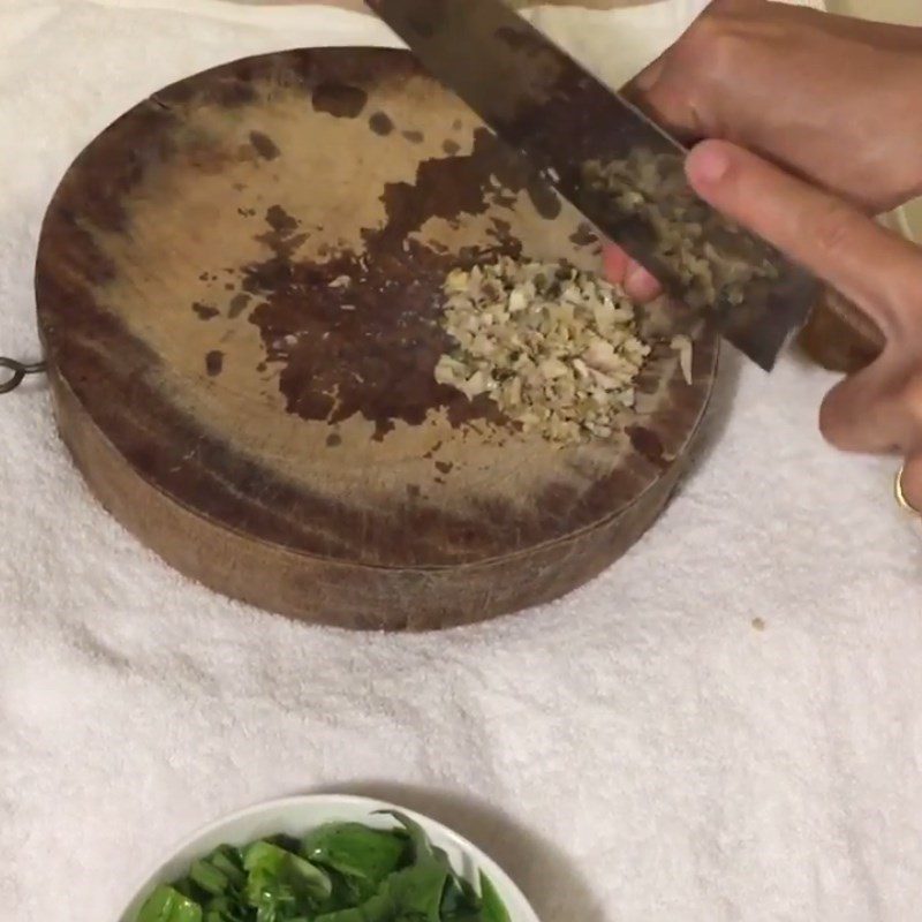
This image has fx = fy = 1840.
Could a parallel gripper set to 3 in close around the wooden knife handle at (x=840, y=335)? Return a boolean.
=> true
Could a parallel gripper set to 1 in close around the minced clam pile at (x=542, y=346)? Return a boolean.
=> false
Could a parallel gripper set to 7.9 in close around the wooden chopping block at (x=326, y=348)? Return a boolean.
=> false
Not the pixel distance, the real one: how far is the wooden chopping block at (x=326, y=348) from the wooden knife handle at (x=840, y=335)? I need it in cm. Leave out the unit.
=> 24.1
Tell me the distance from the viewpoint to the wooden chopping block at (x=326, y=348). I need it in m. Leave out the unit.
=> 0.760
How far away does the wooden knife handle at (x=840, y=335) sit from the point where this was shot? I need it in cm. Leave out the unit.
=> 83.6
